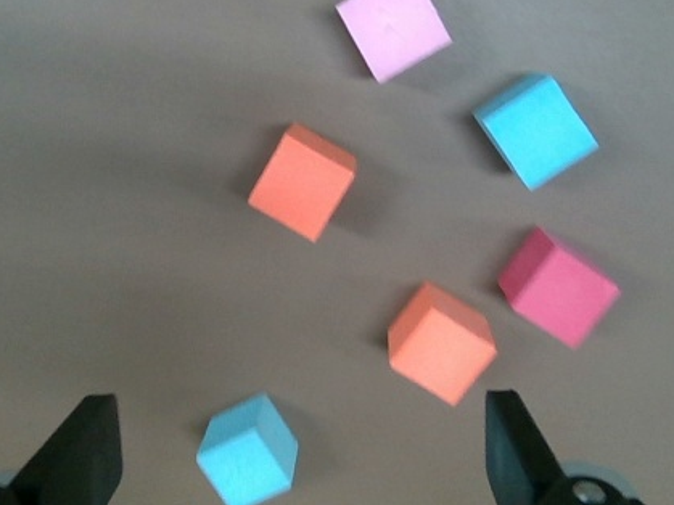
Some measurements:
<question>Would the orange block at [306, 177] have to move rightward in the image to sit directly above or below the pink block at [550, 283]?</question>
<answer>Yes</answer>
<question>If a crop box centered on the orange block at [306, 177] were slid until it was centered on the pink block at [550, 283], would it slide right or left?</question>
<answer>Right</answer>
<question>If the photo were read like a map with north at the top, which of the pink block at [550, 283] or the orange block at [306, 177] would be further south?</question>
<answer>The pink block</answer>
